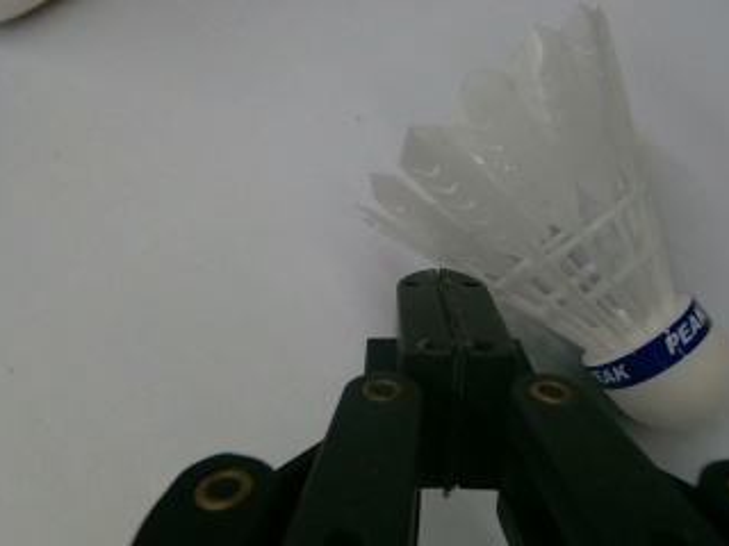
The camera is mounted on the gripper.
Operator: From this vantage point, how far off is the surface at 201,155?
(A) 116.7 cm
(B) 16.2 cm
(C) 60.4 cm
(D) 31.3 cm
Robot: B
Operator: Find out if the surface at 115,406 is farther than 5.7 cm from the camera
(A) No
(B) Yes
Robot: B
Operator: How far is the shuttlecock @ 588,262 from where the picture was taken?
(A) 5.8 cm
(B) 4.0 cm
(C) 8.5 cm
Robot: C
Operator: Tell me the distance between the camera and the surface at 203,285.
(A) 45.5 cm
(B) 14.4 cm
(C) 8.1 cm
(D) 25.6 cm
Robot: B
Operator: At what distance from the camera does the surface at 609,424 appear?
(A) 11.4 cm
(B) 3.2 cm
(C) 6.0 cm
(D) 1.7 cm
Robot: C
